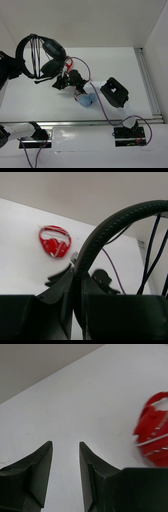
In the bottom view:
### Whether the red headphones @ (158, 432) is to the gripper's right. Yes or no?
yes

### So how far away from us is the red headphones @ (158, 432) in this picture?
The red headphones @ (158, 432) has a depth from the camera of 0.238 m.

